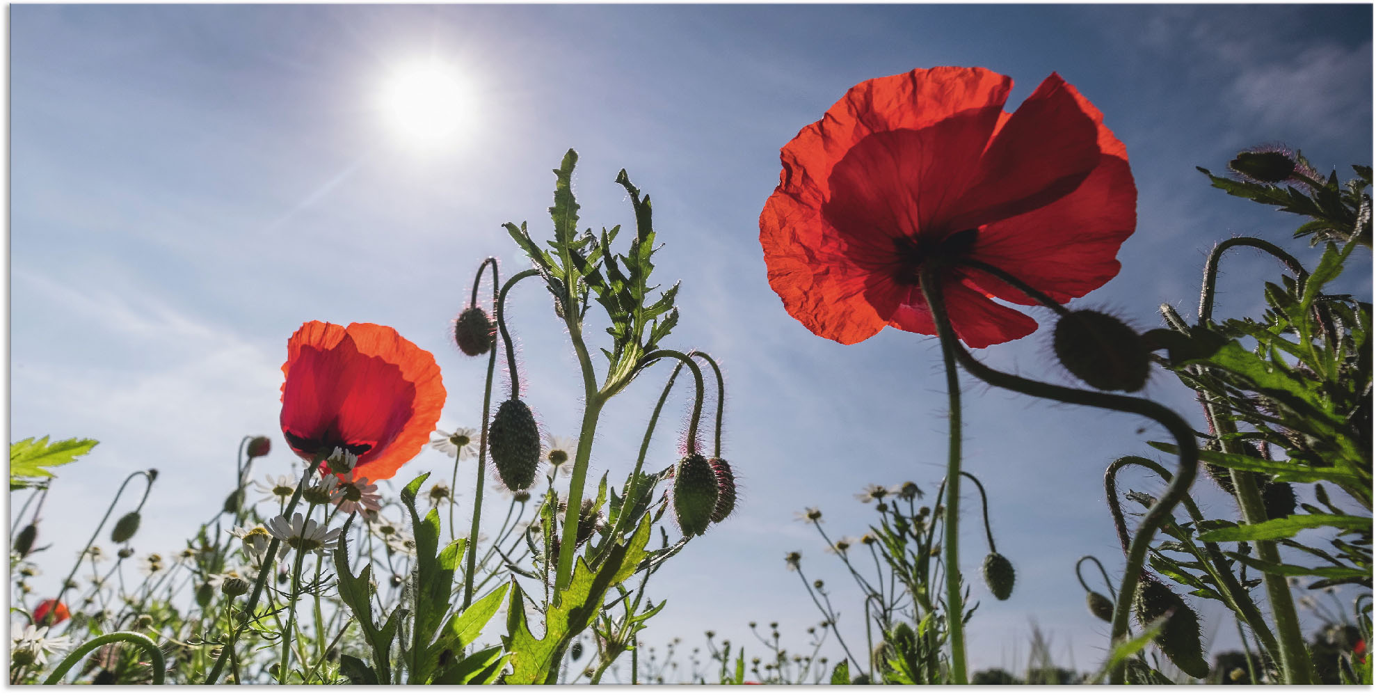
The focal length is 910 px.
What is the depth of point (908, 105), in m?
0.16
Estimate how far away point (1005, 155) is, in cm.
16.3
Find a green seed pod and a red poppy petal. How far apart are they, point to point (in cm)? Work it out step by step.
Green seed pod: at (1174, 628), depth ≈ 18.1 cm
Red poppy petal: at (1032, 157), depth ≈ 16.2 cm
Difference across the image ≈ 9.7 cm
Depth difference = 18.1 − 16.2 = 1.9 cm
Distance = √(difference across the image² + depth difference²) = √(9.7² + 1.9²) = 9.9 cm
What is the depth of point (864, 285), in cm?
19.4
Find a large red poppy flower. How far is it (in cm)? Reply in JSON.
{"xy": [944, 205], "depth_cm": 17.1}
